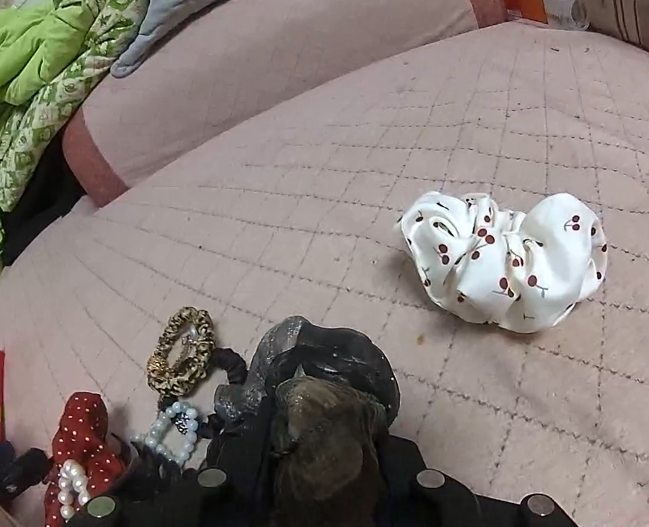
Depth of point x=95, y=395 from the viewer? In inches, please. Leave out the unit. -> 6.6
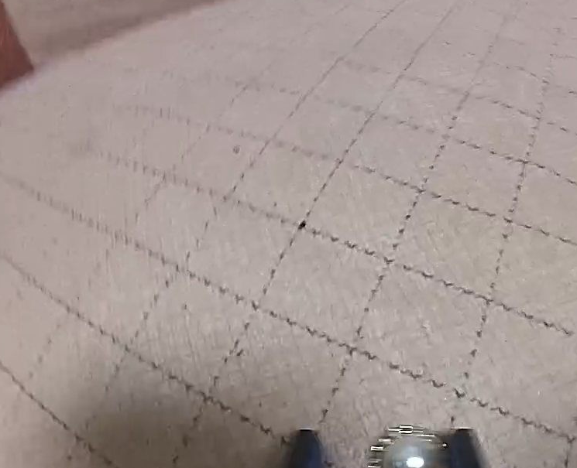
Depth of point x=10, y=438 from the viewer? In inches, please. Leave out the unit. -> 5.4
